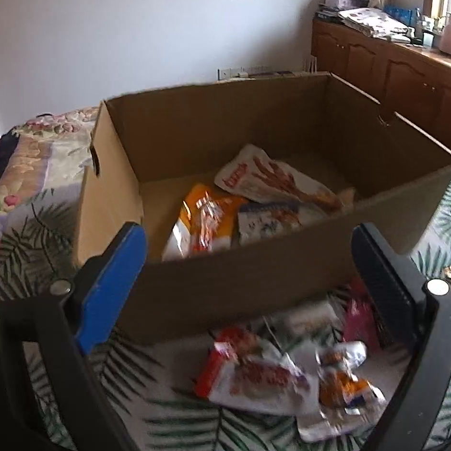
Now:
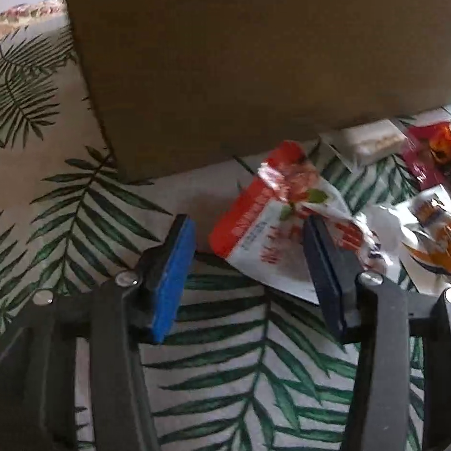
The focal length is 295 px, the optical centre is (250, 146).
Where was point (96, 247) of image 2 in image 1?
[119, 381]
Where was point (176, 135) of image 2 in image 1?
[163, 329]
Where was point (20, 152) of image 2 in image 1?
hidden
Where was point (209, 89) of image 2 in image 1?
[176, 313]
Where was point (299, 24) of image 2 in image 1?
[222, 285]
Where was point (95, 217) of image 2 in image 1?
[118, 364]
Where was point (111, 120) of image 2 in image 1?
[123, 325]
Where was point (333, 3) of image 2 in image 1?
[242, 272]
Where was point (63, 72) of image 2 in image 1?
hidden
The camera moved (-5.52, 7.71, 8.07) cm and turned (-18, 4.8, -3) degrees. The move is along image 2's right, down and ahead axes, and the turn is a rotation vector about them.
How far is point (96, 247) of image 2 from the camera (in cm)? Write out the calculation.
Same point in image 1: (119, 381)
Lens distortion: too large to triangulate
Depth by eye ~ 12.4 cm
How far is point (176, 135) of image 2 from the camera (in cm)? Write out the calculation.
Same point in image 1: (163, 329)
Lens distortion: too large to triangulate
Depth by eye ~ 13.3 cm
